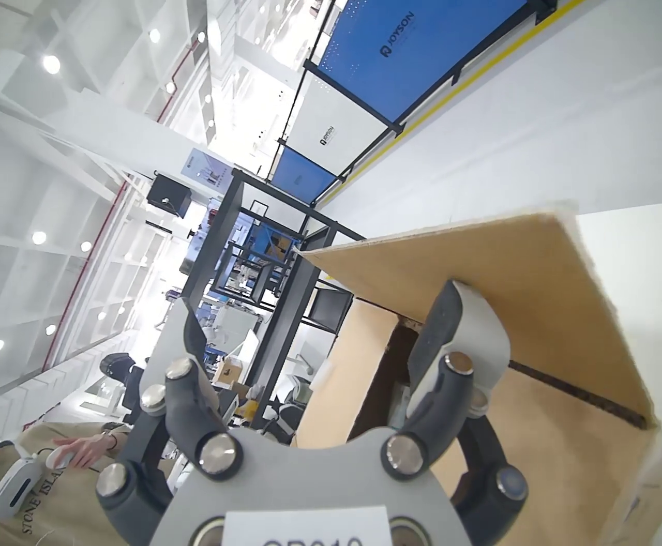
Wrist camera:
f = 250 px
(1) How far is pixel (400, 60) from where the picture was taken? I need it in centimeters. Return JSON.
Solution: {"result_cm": 200.9}
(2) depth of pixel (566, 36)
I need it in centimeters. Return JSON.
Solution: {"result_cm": 111.3}
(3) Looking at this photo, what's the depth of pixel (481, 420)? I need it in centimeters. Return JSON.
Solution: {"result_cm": 7.7}
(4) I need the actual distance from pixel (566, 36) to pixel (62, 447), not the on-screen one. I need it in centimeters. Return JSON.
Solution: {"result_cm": 273.7}
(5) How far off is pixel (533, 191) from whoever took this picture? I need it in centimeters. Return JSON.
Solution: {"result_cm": 103.9}
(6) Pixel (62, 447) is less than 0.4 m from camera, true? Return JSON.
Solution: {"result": false}
